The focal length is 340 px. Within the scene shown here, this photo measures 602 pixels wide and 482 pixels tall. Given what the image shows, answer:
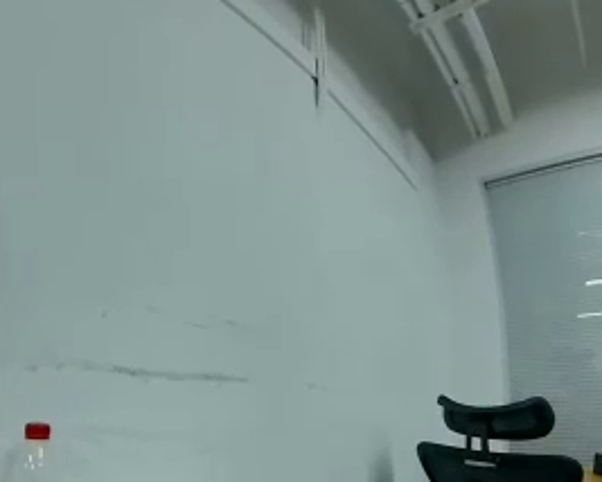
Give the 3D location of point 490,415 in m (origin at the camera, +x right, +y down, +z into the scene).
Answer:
(0.505, 0.413, 0.750)

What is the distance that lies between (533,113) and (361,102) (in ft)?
4.084

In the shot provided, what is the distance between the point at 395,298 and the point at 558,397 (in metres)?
1.041

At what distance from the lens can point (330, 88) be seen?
52.15 inches

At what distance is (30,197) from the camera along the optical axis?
17.05 inches

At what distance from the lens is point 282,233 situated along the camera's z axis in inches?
33.55

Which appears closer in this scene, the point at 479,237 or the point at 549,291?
the point at 549,291

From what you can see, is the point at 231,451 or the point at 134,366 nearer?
the point at 134,366

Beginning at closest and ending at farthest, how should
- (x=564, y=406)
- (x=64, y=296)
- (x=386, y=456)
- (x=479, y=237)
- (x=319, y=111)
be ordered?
(x=64, y=296) < (x=386, y=456) < (x=319, y=111) < (x=564, y=406) < (x=479, y=237)

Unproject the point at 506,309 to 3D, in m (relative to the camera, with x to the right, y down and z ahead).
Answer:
(1.099, 0.305, 1.694)

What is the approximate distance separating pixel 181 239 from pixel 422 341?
1.148 m

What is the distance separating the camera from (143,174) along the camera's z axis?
60.1 centimetres

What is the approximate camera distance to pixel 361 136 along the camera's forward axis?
1426 mm

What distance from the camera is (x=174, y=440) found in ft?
1.534

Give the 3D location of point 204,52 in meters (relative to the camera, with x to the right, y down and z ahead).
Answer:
(-0.224, -0.481, 0.839)

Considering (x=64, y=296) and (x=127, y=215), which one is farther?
(x=127, y=215)

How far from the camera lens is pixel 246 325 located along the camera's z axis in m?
0.675

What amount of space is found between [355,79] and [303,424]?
1.499 meters

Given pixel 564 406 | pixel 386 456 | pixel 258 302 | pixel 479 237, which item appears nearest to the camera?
pixel 258 302

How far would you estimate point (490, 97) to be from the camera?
1.955 m

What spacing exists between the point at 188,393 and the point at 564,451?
178.4 cm

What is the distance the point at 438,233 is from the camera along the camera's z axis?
1.944 metres

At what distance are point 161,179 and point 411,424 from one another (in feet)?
3.852
